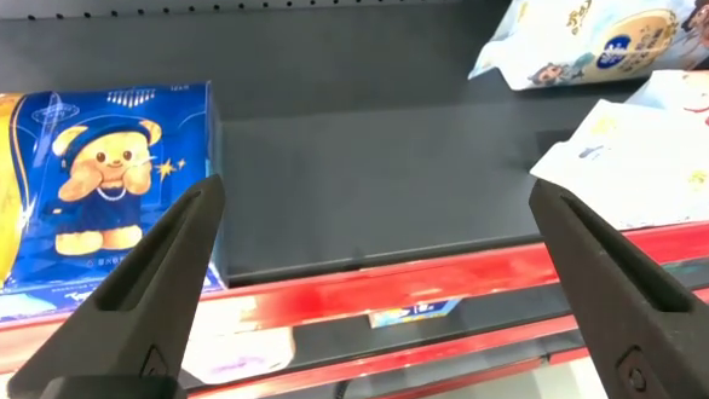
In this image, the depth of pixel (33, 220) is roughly 8.7 inches.
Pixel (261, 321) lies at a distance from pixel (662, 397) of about 9.5 inches.
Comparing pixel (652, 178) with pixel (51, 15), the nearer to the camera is pixel (652, 178).
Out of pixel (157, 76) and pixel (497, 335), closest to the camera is pixel (157, 76).
